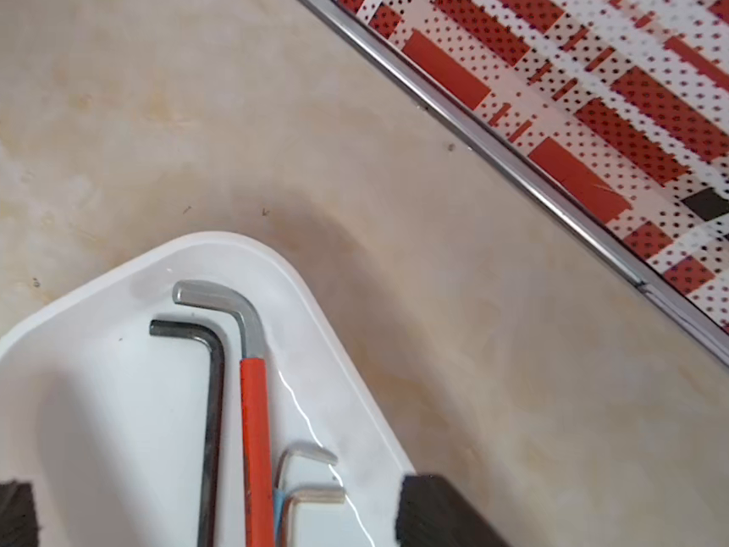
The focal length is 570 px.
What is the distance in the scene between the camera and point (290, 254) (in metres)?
0.352

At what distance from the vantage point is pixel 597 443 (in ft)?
1.281

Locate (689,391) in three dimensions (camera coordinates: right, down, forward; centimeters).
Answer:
(18.6, 6.3, 42.7)

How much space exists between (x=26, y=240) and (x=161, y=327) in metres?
0.094

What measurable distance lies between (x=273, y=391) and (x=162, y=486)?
7.4 cm

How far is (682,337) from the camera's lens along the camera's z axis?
44.1cm

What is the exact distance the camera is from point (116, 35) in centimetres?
35.1

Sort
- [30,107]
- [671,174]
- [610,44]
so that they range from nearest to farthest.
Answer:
[30,107] → [610,44] → [671,174]

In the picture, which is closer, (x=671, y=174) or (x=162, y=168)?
(x=162, y=168)

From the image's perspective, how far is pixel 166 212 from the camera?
329 mm

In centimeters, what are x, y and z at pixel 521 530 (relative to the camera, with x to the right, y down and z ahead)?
(7.5, 12.4, 35.4)

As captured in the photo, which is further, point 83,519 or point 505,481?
point 505,481

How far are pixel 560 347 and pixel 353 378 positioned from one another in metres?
0.161

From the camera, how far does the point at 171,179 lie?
33.7 centimetres

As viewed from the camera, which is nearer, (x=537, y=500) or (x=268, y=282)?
(x=268, y=282)

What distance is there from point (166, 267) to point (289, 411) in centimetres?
10.1

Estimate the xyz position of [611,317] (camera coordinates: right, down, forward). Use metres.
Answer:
(0.146, 0.022, 0.425)

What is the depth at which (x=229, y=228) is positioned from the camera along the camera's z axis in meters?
0.340

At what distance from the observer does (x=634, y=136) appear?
404mm

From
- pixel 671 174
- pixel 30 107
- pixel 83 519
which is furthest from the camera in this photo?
pixel 671 174

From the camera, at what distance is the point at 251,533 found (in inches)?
11.45

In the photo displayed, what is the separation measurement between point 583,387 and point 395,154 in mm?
172

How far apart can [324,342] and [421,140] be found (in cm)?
17.7
